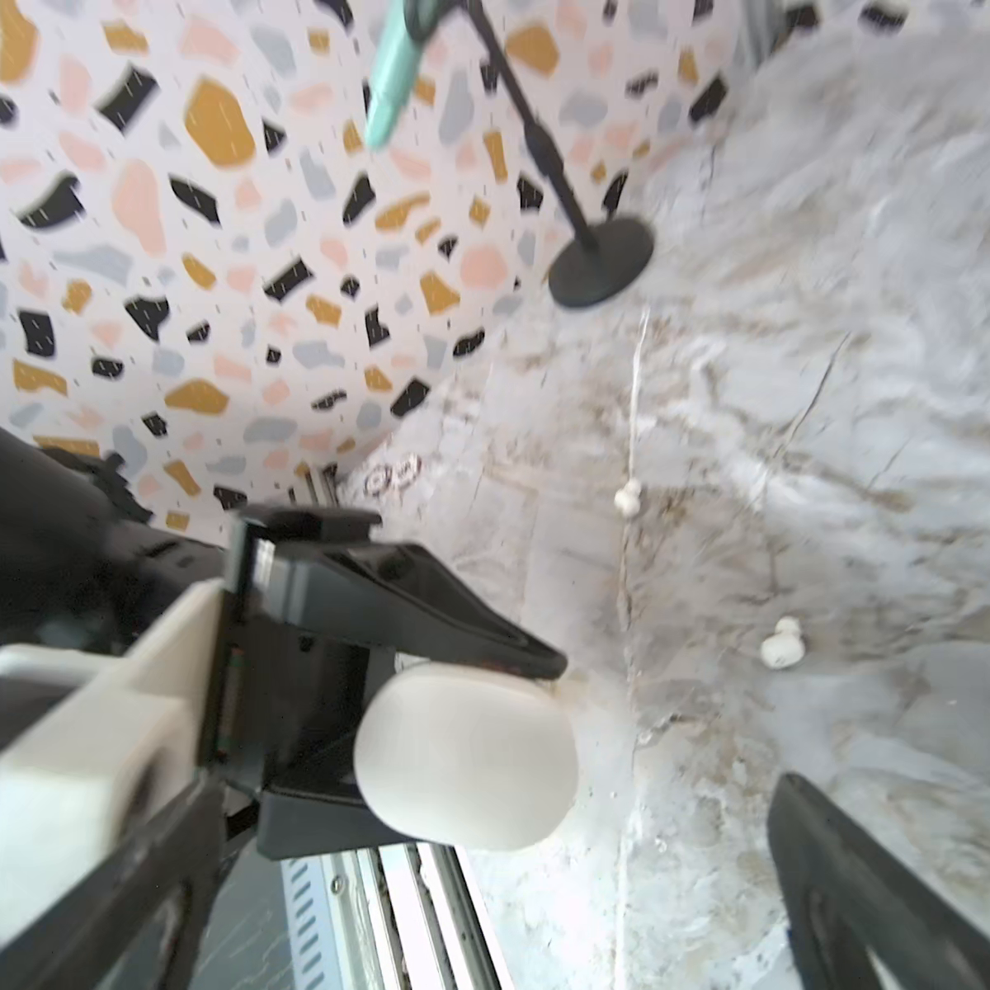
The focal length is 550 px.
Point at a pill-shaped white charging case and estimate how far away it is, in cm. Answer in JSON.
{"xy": [469, 773], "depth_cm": 13.9}
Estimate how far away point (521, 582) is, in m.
0.440
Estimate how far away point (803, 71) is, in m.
0.563
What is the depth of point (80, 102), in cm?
46.1
